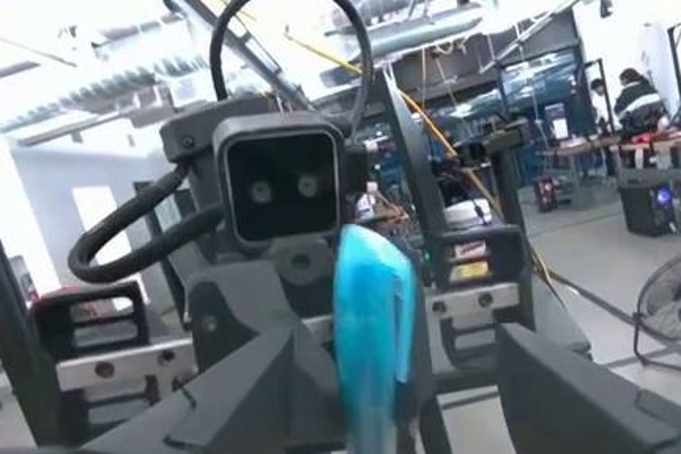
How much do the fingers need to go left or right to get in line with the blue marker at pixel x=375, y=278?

left: 0.006 m

